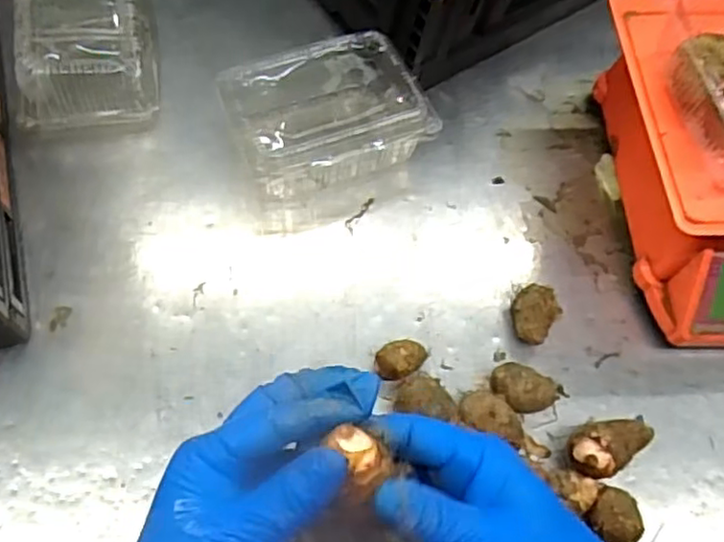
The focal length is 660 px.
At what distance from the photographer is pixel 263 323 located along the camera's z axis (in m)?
0.562

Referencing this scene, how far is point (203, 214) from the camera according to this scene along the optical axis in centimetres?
60.5

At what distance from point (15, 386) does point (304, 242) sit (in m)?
0.268

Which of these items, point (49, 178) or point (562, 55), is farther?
point (562, 55)

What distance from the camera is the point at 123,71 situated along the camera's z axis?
0.584m

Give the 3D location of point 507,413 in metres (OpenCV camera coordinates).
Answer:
(0.109, 0.107, 0.506)

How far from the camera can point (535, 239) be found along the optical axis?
62.3 centimetres

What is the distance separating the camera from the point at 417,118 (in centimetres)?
58.0

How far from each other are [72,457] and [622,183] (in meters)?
0.537

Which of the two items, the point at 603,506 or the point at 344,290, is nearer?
the point at 603,506

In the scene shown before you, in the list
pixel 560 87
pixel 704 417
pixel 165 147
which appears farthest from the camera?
pixel 560 87

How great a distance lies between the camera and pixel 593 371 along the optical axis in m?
0.573

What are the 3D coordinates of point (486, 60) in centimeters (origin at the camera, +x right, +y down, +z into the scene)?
(13.2, -22.4, 71.7)

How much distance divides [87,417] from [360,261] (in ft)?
0.857

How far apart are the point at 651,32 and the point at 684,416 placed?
0.316 metres

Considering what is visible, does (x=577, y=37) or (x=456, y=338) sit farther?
(x=577, y=37)

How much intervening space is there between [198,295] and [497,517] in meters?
0.357

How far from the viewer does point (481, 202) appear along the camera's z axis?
63.6cm

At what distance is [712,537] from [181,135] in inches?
22.33

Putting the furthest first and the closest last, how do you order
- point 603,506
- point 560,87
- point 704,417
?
point 560,87 > point 704,417 > point 603,506

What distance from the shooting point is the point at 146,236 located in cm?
58.2

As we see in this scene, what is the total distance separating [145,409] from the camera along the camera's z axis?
517 millimetres

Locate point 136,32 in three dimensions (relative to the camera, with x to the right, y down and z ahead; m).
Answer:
(-0.210, -0.224, 0.607)
